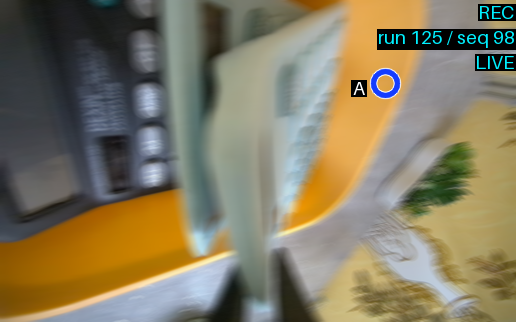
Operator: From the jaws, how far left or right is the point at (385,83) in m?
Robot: right: 0.094
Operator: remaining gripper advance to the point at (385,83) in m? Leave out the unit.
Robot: 0.081
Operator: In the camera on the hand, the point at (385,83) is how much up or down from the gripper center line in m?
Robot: up: 0.073
